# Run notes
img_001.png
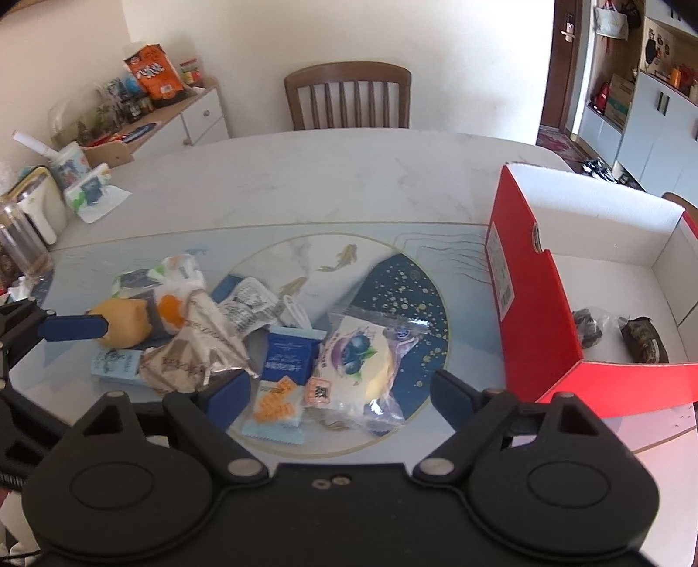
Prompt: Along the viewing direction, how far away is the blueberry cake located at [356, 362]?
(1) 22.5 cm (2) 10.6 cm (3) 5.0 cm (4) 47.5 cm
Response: 1

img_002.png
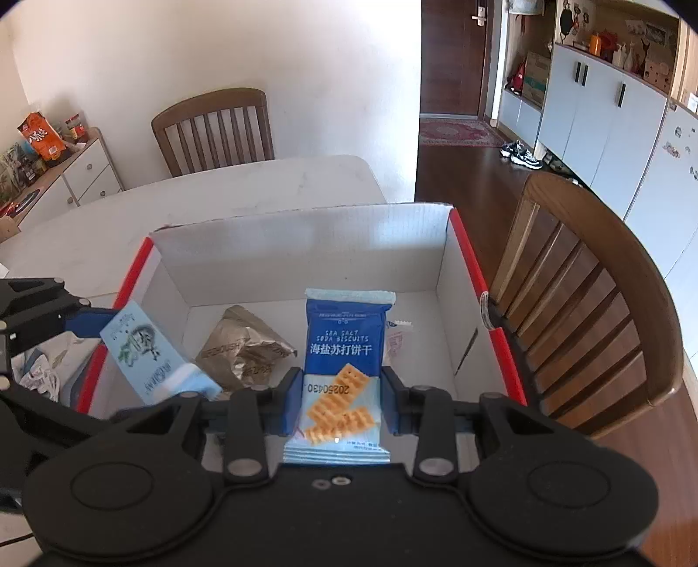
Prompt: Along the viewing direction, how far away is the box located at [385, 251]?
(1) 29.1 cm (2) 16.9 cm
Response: 1

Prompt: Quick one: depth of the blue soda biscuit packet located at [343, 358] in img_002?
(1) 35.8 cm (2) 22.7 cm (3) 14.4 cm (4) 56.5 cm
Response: 3

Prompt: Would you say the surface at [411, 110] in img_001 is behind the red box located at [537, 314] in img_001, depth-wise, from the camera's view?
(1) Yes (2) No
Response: 1

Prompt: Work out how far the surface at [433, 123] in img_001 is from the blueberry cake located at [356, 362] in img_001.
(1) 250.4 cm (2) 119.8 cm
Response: 2

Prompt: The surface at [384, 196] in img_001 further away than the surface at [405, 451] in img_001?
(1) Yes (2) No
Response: 1

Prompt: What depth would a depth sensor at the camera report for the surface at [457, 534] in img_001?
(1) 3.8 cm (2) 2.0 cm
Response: 1

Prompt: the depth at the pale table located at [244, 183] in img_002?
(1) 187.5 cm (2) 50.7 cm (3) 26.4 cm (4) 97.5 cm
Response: 2

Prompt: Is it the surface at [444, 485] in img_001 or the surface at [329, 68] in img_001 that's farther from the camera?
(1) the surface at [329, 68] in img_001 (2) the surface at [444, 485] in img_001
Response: 1

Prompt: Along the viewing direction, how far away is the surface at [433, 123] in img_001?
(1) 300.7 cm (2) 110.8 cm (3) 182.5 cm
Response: 2

